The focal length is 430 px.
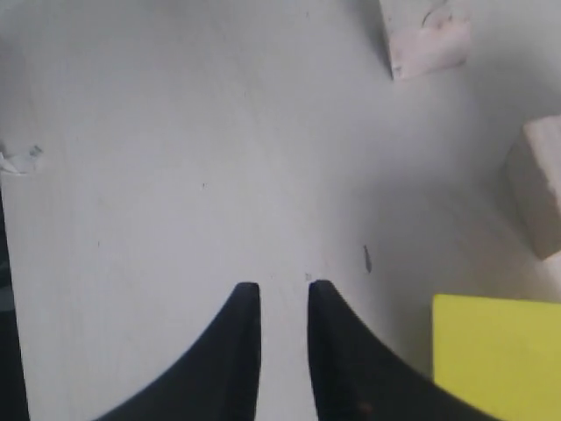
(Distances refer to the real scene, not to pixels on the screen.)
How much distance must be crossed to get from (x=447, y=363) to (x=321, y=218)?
109 millimetres

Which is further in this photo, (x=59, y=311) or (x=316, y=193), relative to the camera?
(x=59, y=311)

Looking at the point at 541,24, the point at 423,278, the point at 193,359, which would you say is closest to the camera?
the point at 193,359

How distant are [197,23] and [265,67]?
7.0cm

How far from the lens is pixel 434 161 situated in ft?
0.752

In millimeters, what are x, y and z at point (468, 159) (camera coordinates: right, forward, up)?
(98, 224, 17)

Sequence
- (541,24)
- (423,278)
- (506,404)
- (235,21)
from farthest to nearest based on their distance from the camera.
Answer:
1. (235,21)
2. (541,24)
3. (423,278)
4. (506,404)

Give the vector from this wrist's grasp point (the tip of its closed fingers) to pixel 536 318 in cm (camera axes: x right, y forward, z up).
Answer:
(8.0, 1.9, -0.6)

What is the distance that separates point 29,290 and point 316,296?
248mm

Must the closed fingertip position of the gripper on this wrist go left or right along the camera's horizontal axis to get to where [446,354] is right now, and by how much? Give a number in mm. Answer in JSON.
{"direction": "right", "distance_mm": 53}

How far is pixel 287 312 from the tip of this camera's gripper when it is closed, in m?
0.111

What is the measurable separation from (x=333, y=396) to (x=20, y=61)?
0.380 m

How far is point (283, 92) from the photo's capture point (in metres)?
0.271

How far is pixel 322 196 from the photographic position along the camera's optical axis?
24.2cm

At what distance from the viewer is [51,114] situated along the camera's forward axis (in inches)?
12.79

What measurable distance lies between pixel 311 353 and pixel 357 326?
2.4 centimetres

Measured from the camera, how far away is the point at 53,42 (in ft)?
1.145

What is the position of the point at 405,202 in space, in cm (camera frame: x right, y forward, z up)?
(6.6, 22.7, -0.5)

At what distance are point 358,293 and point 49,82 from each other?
28.1cm

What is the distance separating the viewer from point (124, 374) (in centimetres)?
24.4

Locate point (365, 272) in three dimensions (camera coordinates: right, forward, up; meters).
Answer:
(0.044, 0.222, -0.041)

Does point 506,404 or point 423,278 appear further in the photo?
point 423,278

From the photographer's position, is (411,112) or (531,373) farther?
(411,112)

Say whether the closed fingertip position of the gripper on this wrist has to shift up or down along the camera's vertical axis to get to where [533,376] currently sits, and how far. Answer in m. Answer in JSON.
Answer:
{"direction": "down", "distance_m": 0.023}

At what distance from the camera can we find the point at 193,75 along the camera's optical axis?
0.973 feet

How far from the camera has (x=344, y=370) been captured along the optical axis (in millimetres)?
74

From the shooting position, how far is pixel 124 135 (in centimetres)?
29.8
